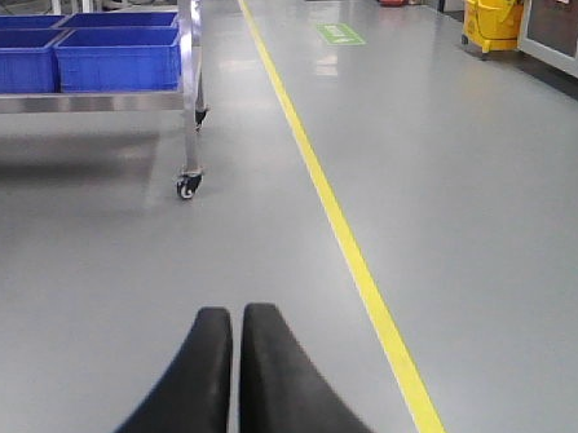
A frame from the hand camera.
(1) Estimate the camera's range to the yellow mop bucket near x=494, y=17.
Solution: Around 3.910 metres
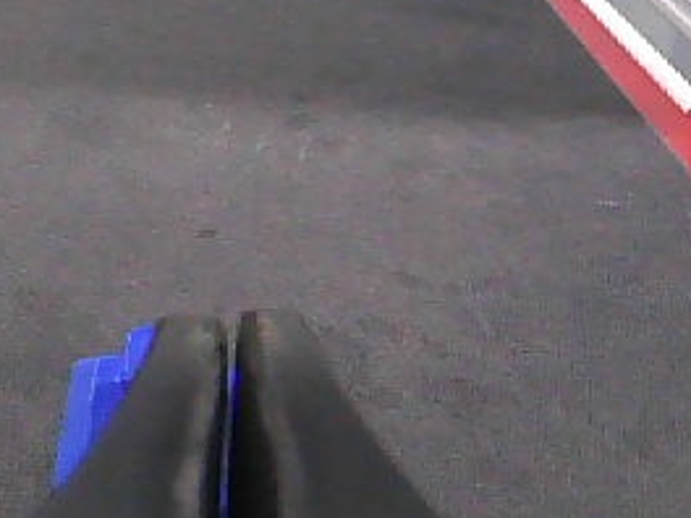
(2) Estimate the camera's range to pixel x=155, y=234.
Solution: Around 0.500 metres
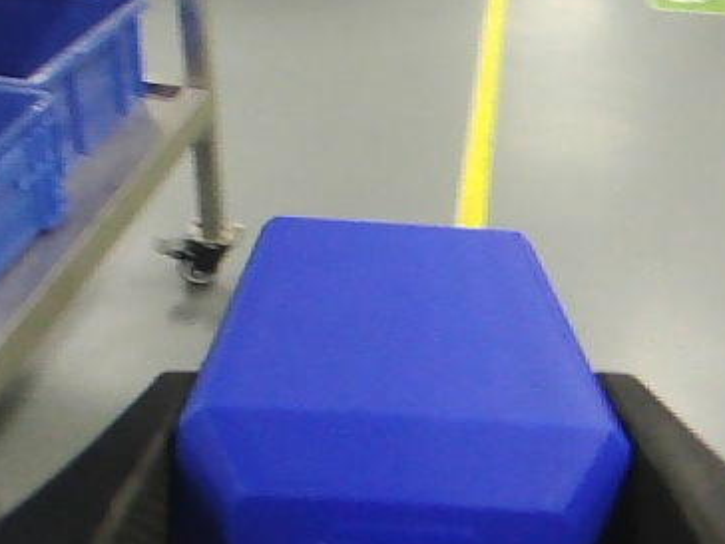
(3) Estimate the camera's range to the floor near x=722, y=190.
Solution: Around 2.104 metres
